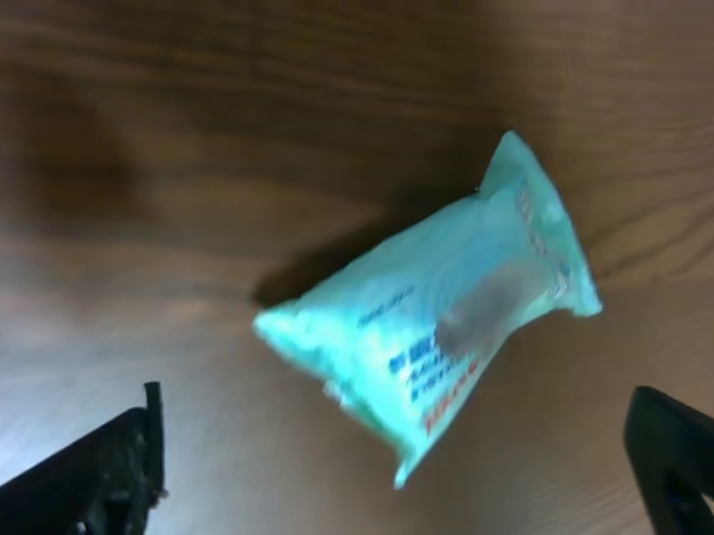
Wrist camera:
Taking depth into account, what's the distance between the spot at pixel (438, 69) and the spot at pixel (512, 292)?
9.0 centimeters
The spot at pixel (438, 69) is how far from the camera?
18.3 centimeters
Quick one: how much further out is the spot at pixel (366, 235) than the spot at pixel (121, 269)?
3.6 centimeters
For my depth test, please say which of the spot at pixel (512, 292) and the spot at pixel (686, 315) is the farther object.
the spot at pixel (686, 315)
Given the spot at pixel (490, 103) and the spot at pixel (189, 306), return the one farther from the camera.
the spot at pixel (490, 103)
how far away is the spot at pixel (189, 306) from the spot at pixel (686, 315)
30.0 centimeters
